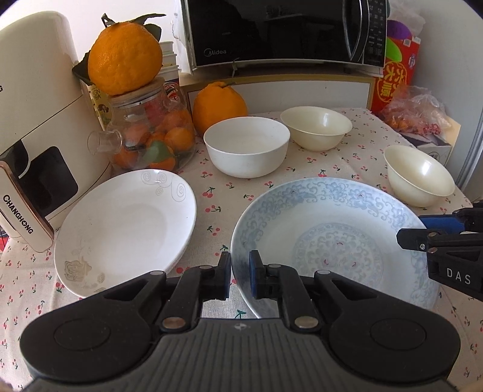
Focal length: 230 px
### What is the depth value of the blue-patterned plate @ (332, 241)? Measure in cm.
19.0 cm.

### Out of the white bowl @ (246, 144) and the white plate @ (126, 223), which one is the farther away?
The white bowl.

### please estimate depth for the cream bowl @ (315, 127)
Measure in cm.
35.0 cm.

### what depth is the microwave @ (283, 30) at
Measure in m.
0.317 m.

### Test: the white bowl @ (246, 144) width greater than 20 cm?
Nope.

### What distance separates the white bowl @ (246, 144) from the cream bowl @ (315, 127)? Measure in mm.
134 mm.

